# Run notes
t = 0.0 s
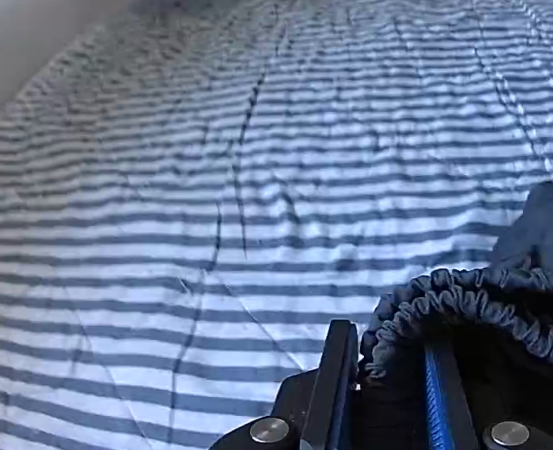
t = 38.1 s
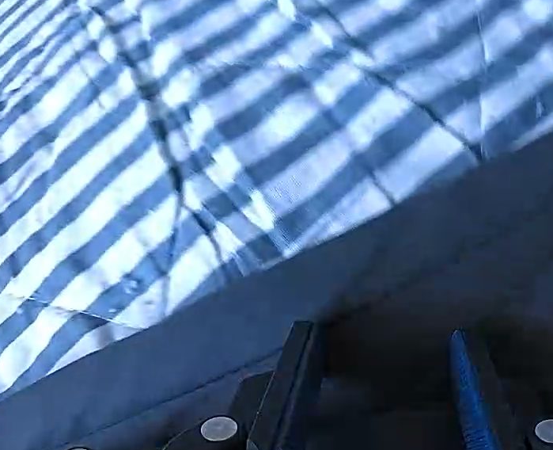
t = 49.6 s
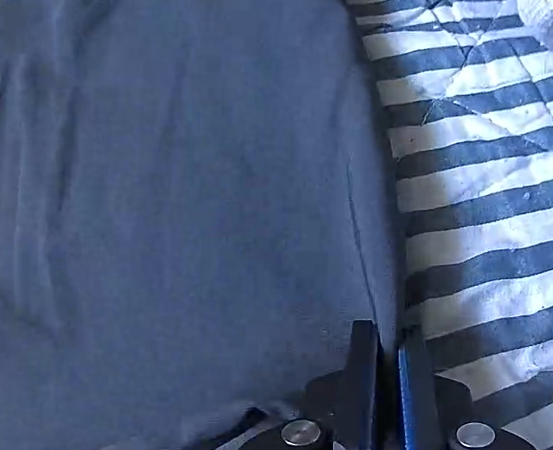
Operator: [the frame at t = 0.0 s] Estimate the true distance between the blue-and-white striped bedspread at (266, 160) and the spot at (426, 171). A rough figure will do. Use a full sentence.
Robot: The real-world distance between the blue-and-white striped bedspread at (266, 160) and the spot at (426, 171) is approximately 14 centimeters.
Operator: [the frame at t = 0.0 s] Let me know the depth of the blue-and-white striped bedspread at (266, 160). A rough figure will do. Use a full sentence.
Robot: The distance between the lens and the blue-and-white striped bedspread at (266, 160) is 44 centimeters.
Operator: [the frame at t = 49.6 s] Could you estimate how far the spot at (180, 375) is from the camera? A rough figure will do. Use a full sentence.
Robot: The spot at (180, 375) has a depth from the camera of 13 centimeters.
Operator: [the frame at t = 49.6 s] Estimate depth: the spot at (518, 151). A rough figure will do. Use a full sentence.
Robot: The depth of the spot at (518, 151) is 15 centimeters.
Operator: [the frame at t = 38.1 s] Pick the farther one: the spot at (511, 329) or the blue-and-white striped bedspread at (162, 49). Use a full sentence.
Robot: Between the blue-and-white striped bedspread at (162, 49) and the spot at (511, 329), the one that lies farther from the camera is the blue-and-white striped bedspread at (162, 49).
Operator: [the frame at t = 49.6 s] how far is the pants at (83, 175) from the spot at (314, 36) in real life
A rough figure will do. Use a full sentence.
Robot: The straight-line distance between the spot at (314, 36) and the pants at (83, 175) is 9 centimeters.
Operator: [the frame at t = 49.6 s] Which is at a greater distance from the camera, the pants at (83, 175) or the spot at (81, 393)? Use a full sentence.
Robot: Between the pants at (83, 175) and the spot at (81, 393), the object deeper in the scene is the pants at (83, 175).
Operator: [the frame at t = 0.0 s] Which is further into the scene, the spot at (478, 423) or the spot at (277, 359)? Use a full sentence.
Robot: Between the spot at (478, 423) and the spot at (277, 359), the greater distance from the camera belongs to the spot at (277, 359).
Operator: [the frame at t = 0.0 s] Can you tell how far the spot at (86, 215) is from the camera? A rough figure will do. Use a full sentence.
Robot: In camera coordinates, the spot at (86, 215) has a depth of 44 centimeters.
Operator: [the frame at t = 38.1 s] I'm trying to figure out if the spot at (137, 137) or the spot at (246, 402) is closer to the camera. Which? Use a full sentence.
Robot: Out of the spot at (137, 137) and the spot at (246, 402), closest to the camera is the spot at (246, 402).
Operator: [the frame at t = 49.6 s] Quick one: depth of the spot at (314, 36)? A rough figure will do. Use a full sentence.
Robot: Measured from the camera, the spot at (314, 36) is 16 centimeters away.
